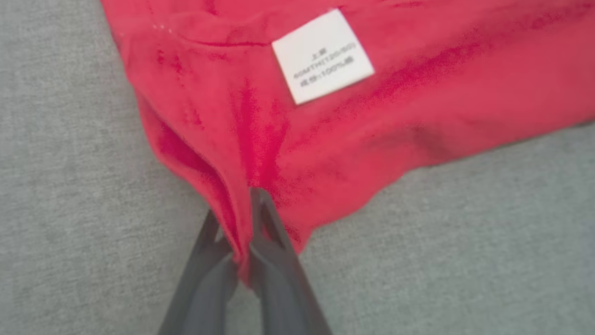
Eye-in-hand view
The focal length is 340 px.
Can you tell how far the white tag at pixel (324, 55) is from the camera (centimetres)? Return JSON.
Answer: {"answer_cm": 12.5}
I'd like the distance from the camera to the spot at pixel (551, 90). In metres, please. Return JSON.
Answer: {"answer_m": 0.143}
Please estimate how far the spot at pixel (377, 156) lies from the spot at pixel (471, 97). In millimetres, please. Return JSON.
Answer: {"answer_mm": 44}
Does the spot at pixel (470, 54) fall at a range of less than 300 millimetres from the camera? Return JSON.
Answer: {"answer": true}
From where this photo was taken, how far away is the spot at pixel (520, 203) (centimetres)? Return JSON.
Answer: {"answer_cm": 13.3}
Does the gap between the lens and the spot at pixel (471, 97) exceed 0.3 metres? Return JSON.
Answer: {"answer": false}
